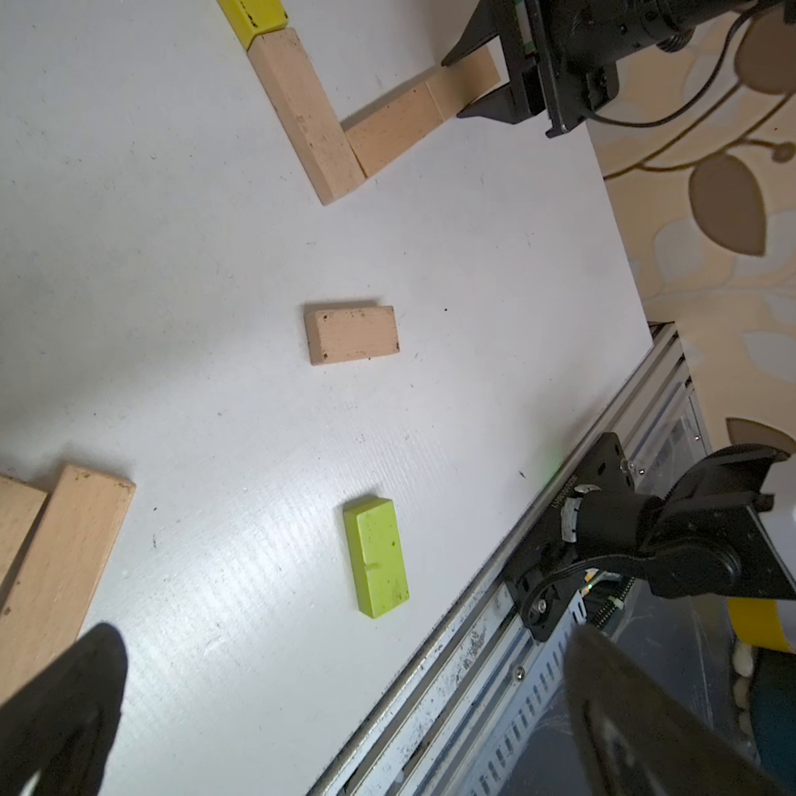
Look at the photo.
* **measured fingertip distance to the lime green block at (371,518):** 6.7 inches
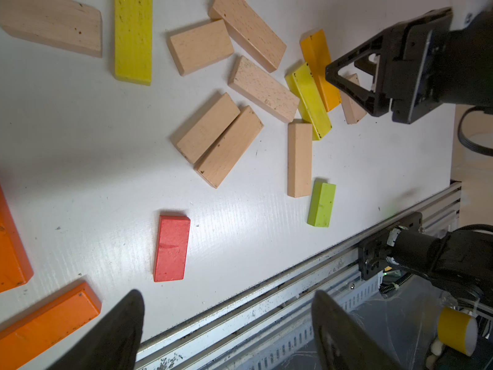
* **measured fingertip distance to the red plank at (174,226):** 4.7 inches
